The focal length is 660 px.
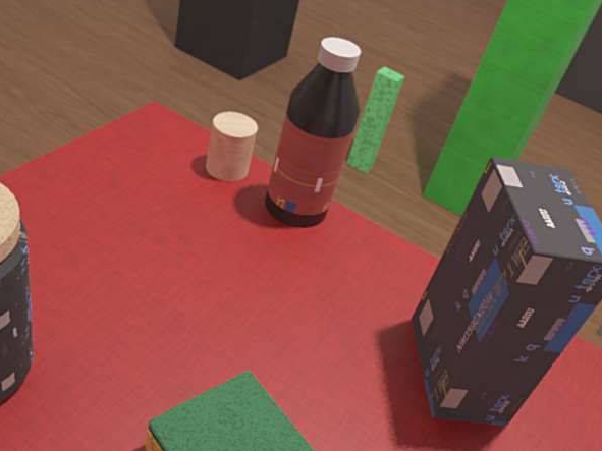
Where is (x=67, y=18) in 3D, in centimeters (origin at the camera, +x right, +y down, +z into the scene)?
(-74.0, -65.6, 208.2)

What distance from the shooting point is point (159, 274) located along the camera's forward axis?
0.499m

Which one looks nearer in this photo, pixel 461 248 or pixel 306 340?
pixel 461 248

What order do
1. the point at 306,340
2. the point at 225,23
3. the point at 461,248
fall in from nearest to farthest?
the point at 461,248
the point at 306,340
the point at 225,23

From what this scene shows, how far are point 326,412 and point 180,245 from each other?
179 millimetres

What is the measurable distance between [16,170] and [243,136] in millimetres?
193

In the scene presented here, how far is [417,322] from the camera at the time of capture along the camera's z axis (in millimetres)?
509

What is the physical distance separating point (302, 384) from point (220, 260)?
127 mm

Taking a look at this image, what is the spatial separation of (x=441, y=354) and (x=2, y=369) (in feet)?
0.911

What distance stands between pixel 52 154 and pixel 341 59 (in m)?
0.271

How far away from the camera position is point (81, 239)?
508 mm

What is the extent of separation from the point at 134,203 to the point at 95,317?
0.420 ft

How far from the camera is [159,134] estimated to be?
636 millimetres

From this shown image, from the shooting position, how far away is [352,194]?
5.598 ft

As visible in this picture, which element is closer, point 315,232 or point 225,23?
point 315,232

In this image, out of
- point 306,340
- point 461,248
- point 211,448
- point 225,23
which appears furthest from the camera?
point 225,23

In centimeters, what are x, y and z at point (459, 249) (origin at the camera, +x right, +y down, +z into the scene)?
(10.8, 1.7, 45.0)

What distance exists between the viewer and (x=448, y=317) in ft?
1.485

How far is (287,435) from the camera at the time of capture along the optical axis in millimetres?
387

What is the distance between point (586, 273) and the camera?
14.47 inches

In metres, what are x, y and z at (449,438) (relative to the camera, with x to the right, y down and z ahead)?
(0.100, 0.143, 0.446)

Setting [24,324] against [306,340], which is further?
[306,340]

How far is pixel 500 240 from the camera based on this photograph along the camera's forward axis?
395mm
